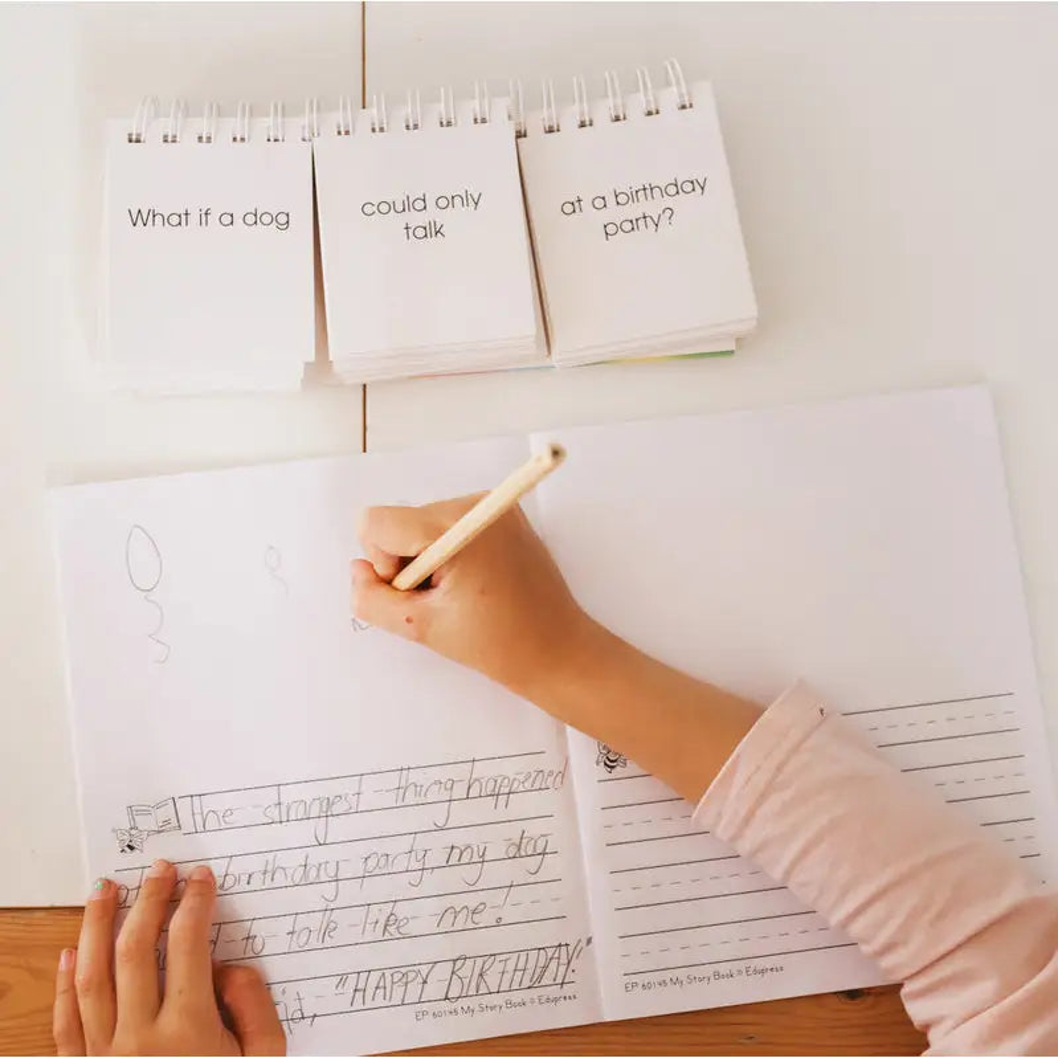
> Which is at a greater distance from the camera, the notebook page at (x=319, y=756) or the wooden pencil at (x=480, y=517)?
the notebook page
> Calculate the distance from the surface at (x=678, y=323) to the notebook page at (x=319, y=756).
21.0 cm
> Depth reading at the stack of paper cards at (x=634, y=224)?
56.7 cm
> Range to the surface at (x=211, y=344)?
55.2 cm
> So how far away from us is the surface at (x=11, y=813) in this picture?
54.7 cm
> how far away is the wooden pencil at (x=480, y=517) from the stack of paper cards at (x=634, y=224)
16.7 cm
